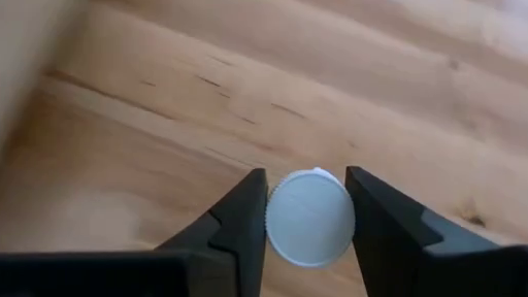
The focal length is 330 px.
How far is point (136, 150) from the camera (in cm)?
16.2
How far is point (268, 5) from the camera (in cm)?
18.5
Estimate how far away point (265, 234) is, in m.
0.090
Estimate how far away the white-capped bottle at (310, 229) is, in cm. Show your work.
Real size: about 2.5 cm
Edge pixels: (310, 169), (310, 267)
Apparent size = 267 - 169 = 98 px
Distance from the camera = focal length * real size / apparent size = 330 * 2.5 / 98 = 8.4 cm
